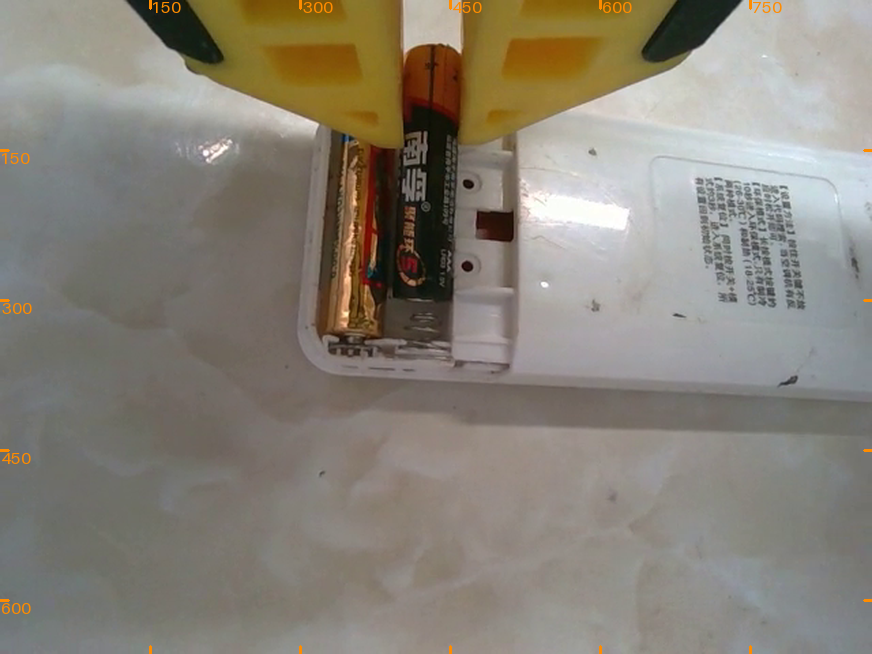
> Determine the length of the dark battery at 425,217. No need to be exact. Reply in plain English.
It comes to about 5 centimeters.
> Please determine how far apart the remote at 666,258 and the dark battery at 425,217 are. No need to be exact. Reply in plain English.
I get 4 centimeters.
